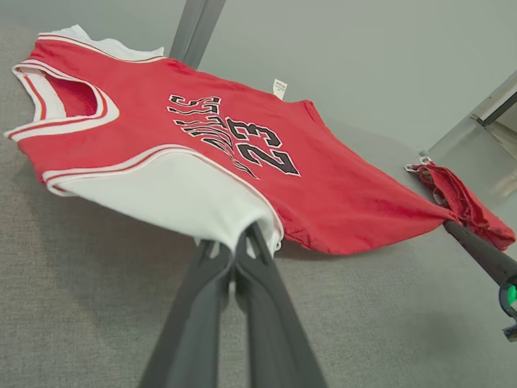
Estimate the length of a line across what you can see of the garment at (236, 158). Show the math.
Actual span ≈ 43.4 cm
Endpoints: (34, 100), (444, 219)
Span in the image = √((444 − 34)² + (219 − 100)²) = 427 px
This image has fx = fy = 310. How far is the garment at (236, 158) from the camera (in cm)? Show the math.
Distance = focal length × actual span ÷ span in the image = 310 × 43.4 ÷ 427 = 31.5 cm
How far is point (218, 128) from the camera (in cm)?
35.2
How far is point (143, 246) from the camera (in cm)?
22.7
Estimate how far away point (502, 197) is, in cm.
218.9
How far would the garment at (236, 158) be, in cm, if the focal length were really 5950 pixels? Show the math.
Distance = focal length × actual span ÷ span in the image = 5950 × 43.4 ÷ 427 = 604.8 cm
